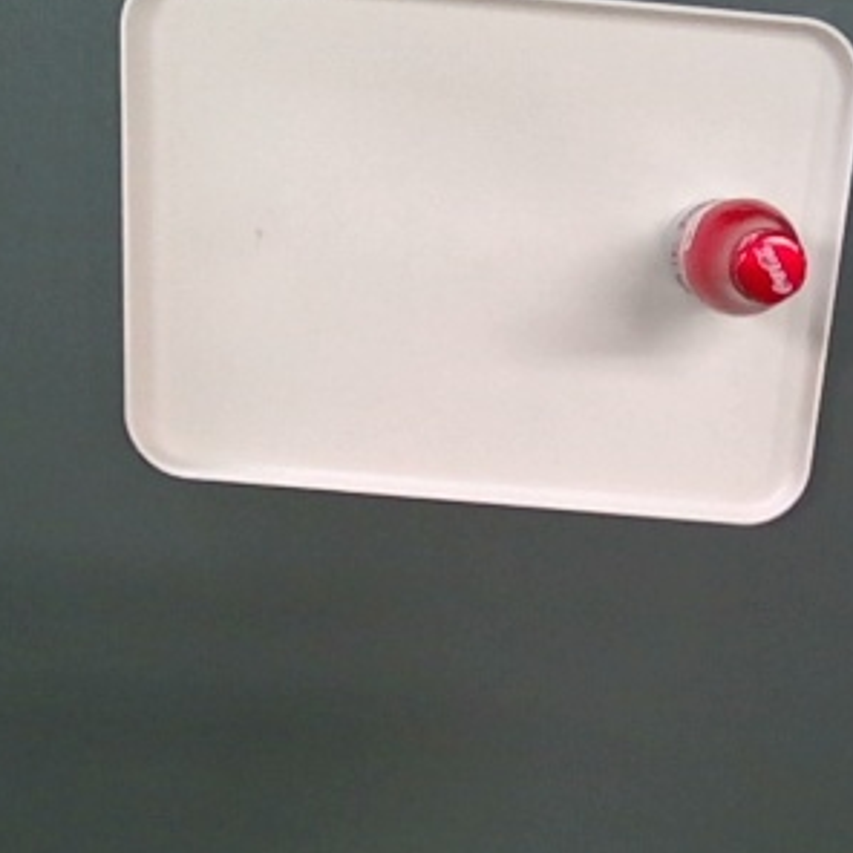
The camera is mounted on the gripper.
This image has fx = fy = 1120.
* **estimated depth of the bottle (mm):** 456
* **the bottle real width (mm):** 52
